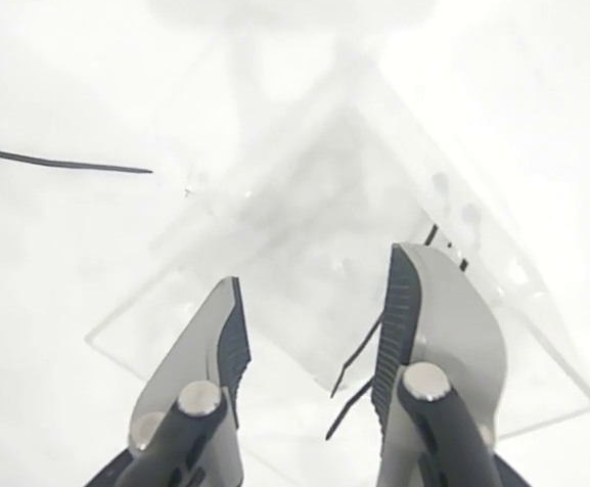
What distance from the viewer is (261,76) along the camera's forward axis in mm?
121

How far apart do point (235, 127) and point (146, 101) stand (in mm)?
25

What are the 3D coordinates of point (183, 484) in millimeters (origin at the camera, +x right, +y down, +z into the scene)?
(-17, 38, 69)

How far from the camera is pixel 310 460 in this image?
20.9 cm

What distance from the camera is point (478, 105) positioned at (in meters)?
0.115

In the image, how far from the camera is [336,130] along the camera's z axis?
12.4 cm

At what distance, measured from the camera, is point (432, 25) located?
0.353 ft

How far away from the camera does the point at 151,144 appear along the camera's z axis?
0.136 meters

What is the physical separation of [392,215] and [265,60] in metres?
0.054

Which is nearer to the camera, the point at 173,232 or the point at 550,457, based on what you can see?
the point at 173,232

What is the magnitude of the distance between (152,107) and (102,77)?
0.015 m

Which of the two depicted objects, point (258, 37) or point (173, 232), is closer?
point (258, 37)

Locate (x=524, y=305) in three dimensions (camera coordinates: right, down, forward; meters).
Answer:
(0.074, 0.021, 0.142)

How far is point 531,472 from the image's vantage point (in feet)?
0.608

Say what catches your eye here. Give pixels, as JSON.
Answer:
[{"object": "clear plate", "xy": [310, 203]}]

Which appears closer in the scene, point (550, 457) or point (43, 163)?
point (43, 163)

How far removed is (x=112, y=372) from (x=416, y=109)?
0.537 feet

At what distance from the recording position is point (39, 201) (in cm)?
15.4
